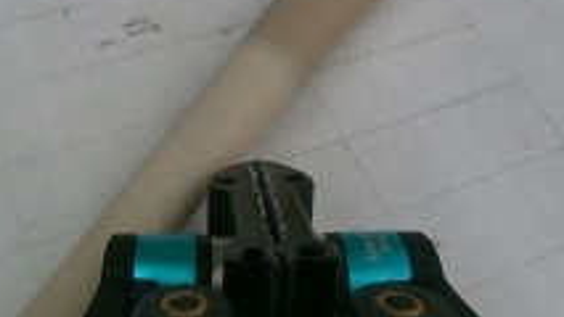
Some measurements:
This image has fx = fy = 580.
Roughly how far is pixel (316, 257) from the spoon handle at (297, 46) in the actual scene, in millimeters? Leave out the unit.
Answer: 74
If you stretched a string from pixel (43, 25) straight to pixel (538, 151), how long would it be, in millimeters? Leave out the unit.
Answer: 116
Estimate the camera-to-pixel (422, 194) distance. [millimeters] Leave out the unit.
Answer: 124
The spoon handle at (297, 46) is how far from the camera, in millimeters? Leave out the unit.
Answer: 138
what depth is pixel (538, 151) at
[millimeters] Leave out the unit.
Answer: 135
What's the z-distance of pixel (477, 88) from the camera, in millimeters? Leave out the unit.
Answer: 142
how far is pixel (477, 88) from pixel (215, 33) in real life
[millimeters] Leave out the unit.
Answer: 62
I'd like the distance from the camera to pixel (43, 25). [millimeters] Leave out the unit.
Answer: 132
